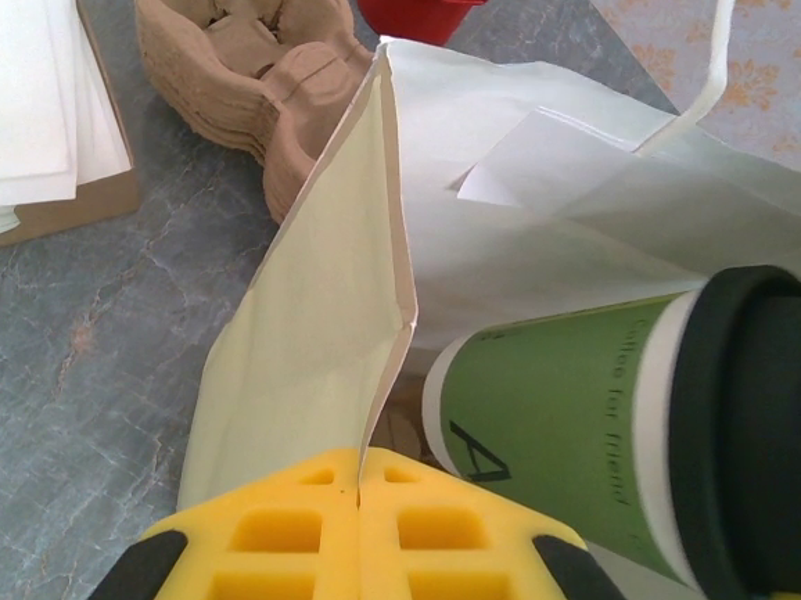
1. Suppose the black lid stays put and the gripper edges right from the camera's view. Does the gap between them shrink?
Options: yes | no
yes
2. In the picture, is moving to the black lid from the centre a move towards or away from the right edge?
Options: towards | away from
towards
